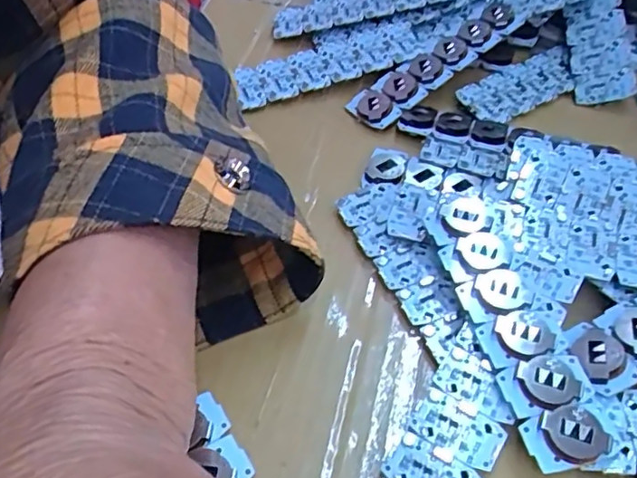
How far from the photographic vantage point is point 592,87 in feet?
1.110

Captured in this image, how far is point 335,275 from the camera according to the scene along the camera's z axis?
0.255m

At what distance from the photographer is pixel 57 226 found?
169mm

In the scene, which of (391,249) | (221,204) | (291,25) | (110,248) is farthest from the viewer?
(291,25)

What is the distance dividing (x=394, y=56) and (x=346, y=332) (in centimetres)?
17.0

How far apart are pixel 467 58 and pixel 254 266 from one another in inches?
6.76

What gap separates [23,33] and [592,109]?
11.11 inches

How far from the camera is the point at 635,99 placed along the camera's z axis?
33.8cm

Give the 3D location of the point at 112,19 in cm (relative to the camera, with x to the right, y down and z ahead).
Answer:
(-7.7, -8.2, 22.9)

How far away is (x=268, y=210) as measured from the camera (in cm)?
21.0

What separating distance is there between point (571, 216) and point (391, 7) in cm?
17.3

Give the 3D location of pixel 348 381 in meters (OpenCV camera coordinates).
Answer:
(0.011, 0.052, 0.229)

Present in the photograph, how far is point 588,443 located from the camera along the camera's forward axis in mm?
197

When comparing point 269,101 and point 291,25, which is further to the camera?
point 291,25

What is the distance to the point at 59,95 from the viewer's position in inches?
8.18

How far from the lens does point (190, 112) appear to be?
22.8cm

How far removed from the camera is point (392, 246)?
0.261 metres

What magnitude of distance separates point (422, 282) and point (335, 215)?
0.169ft

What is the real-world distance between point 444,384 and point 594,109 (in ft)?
0.660

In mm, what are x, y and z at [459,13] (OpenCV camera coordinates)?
(80, -129, 353)

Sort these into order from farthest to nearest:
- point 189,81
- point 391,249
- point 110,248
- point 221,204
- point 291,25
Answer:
point 291,25
point 391,249
point 189,81
point 221,204
point 110,248

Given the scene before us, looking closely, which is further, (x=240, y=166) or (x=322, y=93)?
(x=322, y=93)

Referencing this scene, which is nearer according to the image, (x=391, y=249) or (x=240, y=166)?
(x=240, y=166)
